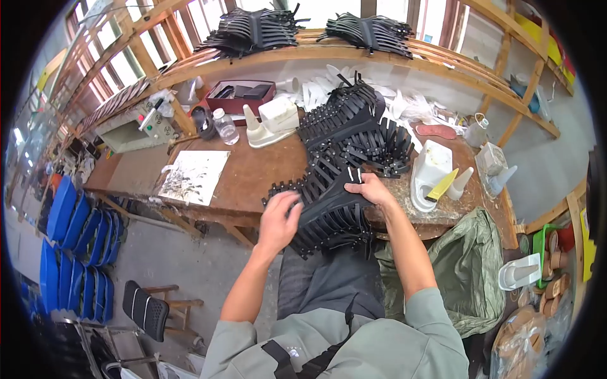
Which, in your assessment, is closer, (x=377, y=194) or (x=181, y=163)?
(x=377, y=194)

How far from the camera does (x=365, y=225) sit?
0.48 metres

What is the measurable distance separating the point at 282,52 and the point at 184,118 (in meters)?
0.55

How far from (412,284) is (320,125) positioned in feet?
1.86

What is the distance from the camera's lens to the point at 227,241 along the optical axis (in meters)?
1.27

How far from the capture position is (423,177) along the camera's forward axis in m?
0.50

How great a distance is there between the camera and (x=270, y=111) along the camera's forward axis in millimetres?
623

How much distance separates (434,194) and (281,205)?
436 millimetres

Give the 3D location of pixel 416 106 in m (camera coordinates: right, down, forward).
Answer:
(0.501, -0.394, 0.691)

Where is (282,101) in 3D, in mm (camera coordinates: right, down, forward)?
(-75, -340, 644)

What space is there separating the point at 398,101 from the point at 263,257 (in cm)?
78.4

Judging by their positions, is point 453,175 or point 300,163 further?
point 300,163

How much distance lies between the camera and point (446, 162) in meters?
0.46

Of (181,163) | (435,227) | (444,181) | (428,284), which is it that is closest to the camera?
(428,284)

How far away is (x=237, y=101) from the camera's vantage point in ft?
2.51

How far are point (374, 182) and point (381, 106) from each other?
0.43m

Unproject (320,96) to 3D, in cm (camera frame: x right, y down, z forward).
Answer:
(7.0, -40.0, 71.3)

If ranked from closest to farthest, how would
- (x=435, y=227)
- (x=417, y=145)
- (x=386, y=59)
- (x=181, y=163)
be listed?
(x=386, y=59)
(x=435, y=227)
(x=417, y=145)
(x=181, y=163)

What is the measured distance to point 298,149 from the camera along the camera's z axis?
67.5 centimetres

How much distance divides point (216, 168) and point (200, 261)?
36.30 inches

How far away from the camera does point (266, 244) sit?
0.37 metres

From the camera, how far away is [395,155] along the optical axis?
0.58 m

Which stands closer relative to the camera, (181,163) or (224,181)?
(224,181)
